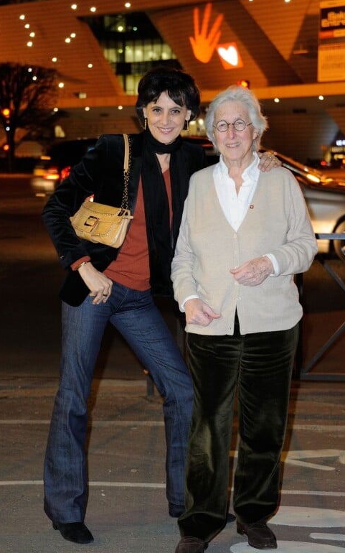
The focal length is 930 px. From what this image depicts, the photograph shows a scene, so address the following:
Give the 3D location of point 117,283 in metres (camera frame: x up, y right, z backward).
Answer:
(-0.03, -0.24, -4.10)

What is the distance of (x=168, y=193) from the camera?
4.09 m

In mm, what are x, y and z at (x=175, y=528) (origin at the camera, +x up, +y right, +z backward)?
(-1161, 13, -4276)

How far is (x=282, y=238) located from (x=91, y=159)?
0.90 m

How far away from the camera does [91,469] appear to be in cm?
518

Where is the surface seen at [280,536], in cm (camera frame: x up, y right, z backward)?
(-117, 49, -416)

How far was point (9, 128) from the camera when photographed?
6113cm

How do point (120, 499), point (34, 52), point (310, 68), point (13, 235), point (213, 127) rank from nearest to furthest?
1. point (213, 127)
2. point (120, 499)
3. point (13, 235)
4. point (310, 68)
5. point (34, 52)

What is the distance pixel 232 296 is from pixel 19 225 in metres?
17.2

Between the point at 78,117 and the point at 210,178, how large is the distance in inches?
2860

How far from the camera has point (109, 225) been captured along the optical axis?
12.9 feet

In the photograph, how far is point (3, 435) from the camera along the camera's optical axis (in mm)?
5862

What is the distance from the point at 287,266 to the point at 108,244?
0.78 meters

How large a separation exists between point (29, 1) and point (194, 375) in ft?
239

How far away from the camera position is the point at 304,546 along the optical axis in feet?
13.3

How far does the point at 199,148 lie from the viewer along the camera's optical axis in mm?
4220

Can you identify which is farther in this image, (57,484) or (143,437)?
(143,437)

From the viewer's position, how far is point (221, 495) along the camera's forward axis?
154 inches

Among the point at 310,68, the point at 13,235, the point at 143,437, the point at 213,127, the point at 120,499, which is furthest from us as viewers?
the point at 310,68

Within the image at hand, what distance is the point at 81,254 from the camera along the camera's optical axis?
397cm

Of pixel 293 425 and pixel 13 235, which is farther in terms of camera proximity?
pixel 13 235

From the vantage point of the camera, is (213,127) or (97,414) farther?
(97,414)

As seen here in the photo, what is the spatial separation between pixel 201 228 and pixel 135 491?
5.48 feet
